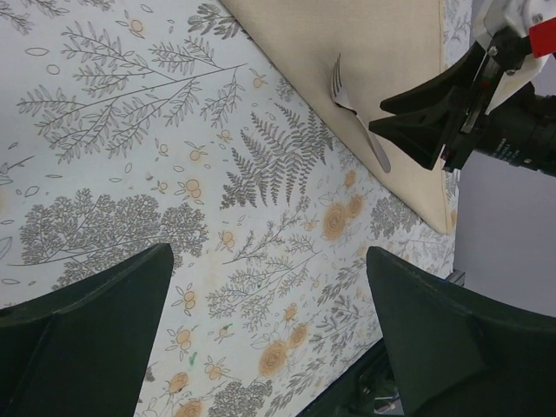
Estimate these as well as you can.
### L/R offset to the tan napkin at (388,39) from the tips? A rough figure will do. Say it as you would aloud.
fourteen centimetres to the right

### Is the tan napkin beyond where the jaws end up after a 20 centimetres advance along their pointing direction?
yep

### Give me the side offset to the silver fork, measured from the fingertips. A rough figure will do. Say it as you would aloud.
seven centimetres to the right

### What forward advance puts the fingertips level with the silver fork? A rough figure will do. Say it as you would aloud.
twenty-five centimetres

